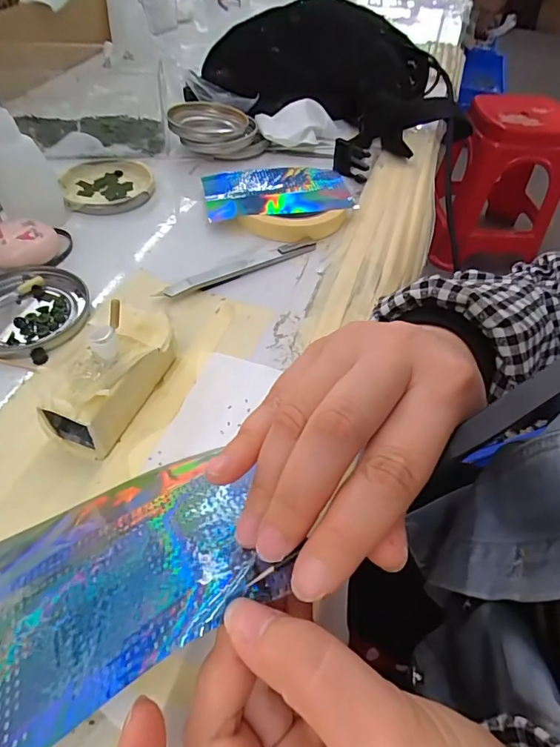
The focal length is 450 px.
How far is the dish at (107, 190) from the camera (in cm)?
40.6
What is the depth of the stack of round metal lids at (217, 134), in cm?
45.8
